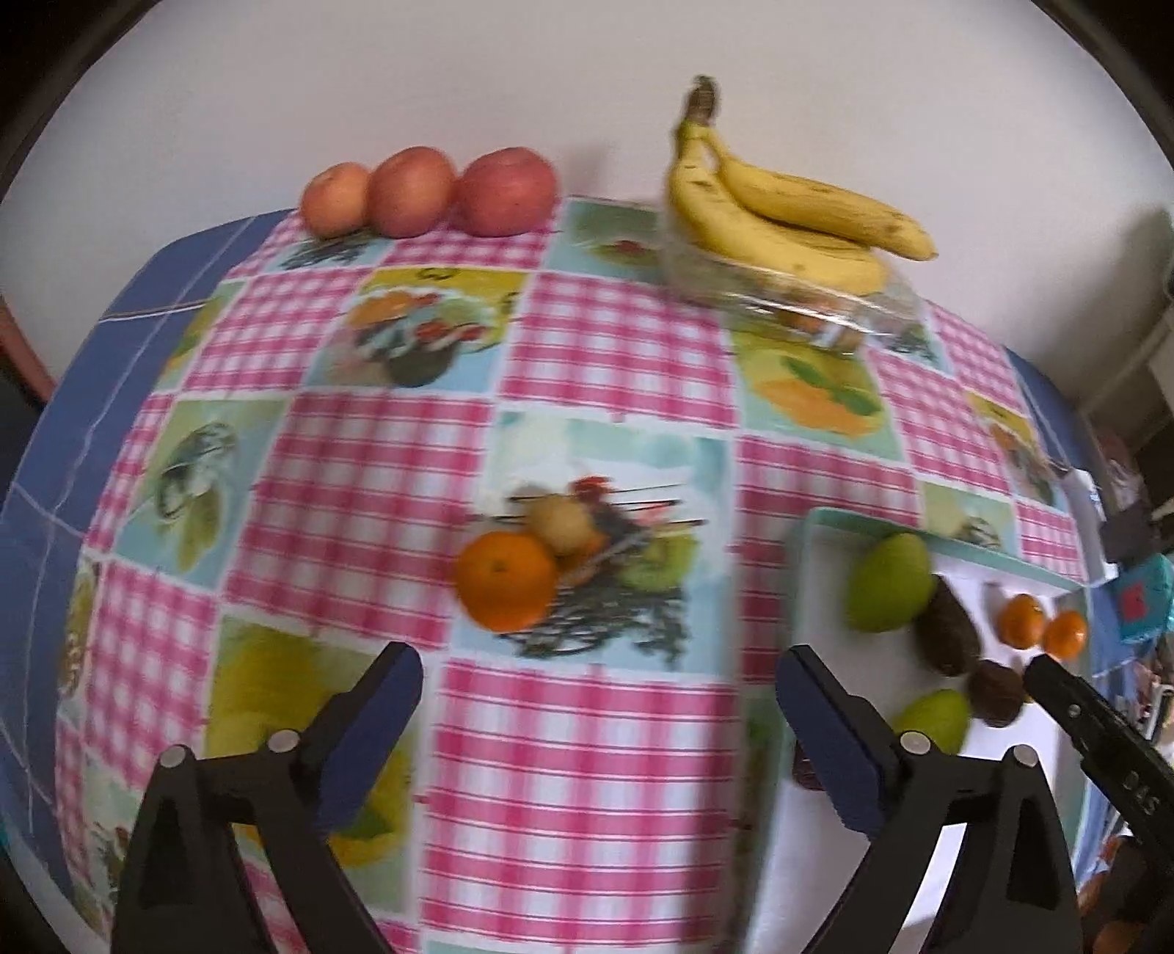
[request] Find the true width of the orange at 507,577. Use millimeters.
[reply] 38 millimeters
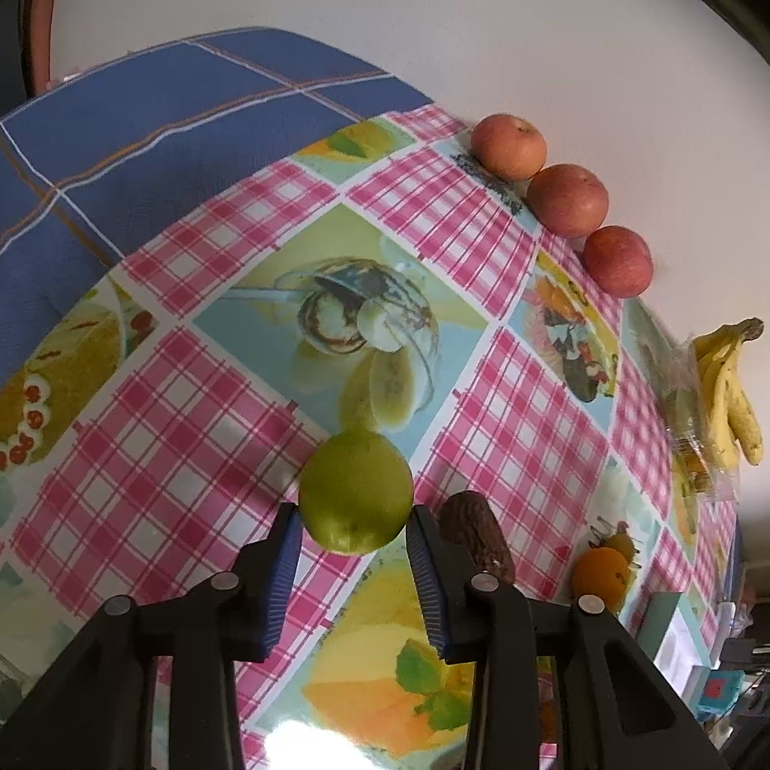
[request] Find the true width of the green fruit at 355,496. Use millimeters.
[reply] 38 millimeters
